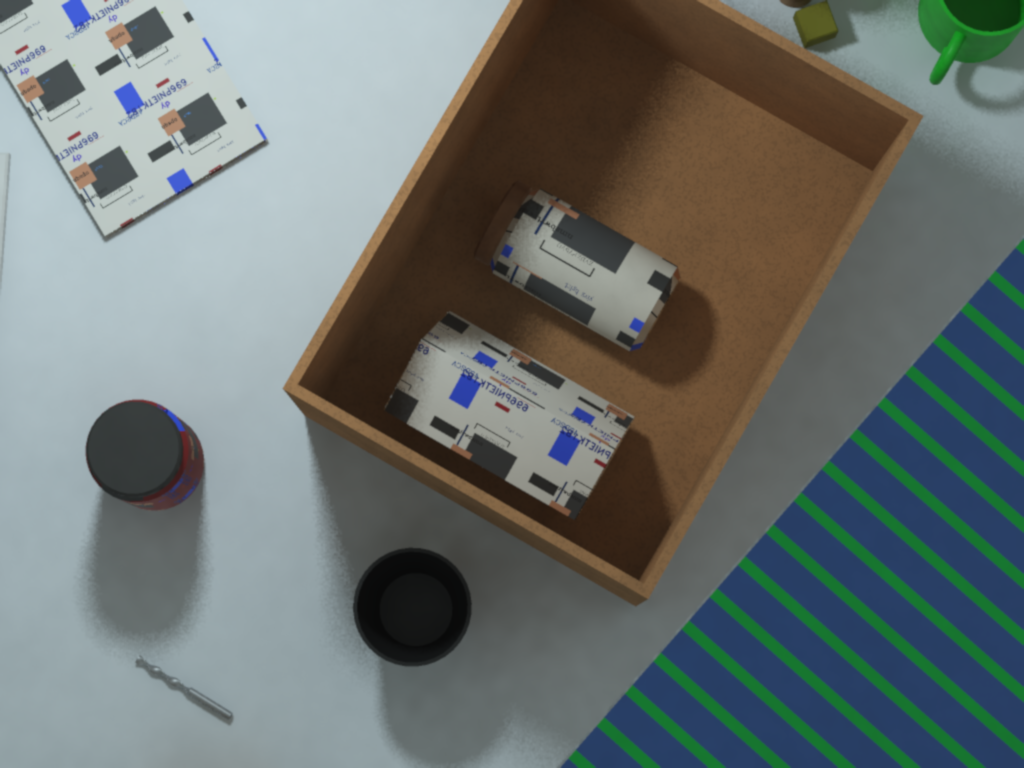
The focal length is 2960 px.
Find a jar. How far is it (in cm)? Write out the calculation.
Pixel: (144, 455)
Endpoints: (122, 500), (167, 409)
Size in pixels = sqrt((167 - 122)^2 + (500 - 409)^2) = 102 px
Physical size: about 7.5 cm
Depth = focal length * physical size / size in pixels = 2960 * 7.5 / 102 = 217.6 cm
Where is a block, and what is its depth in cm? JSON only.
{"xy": [815, 24], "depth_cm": 233.0}
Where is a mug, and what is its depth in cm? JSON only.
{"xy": [968, 30], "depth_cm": 225.4}
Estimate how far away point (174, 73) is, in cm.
234.2
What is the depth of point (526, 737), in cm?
230.1
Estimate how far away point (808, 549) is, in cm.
305.4
